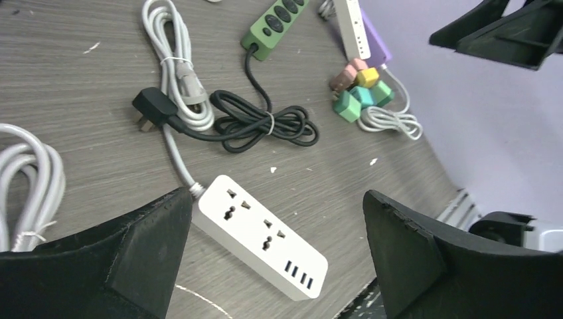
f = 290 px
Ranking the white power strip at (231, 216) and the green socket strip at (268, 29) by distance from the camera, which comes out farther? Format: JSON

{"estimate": "green socket strip"}

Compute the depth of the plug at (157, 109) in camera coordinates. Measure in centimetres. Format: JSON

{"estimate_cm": 26.6}

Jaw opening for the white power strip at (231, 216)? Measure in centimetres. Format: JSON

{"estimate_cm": 5.6}

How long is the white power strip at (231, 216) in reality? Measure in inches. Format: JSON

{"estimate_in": 6.2}

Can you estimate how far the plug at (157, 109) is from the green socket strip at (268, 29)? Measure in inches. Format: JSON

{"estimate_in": 10.2}

